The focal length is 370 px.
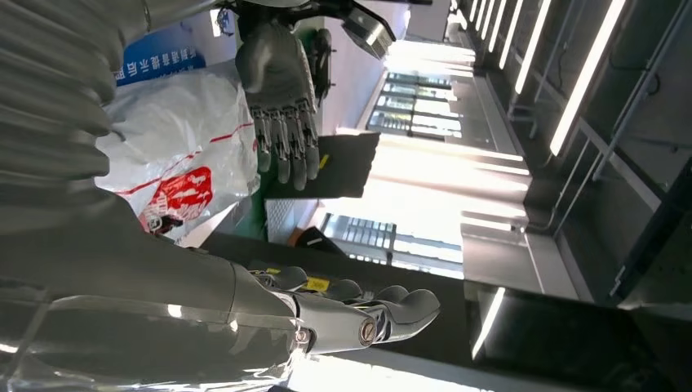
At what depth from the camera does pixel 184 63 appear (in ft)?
1.336

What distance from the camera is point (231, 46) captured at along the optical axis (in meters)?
0.515
